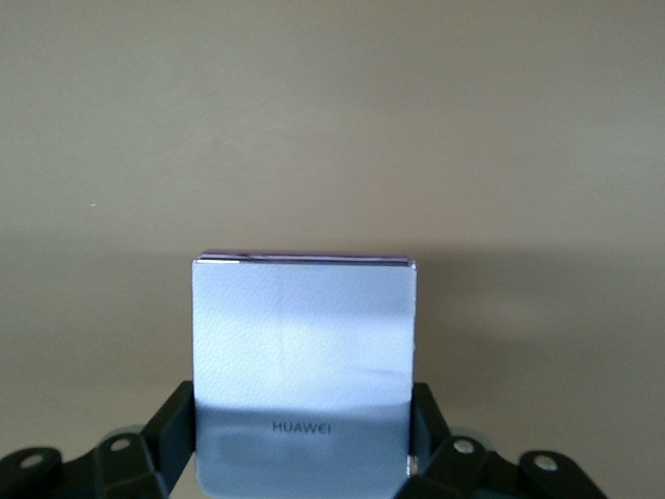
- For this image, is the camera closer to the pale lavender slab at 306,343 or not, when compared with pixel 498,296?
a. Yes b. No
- a.
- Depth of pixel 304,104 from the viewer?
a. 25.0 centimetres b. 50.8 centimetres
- a.
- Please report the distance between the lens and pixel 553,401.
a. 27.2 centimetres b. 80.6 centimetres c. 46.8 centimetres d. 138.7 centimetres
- a.
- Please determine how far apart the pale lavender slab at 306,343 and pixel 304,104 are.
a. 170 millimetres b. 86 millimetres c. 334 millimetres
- a.
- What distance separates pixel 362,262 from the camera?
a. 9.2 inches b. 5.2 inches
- b.
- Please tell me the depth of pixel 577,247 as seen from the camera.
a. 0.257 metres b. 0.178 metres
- a.
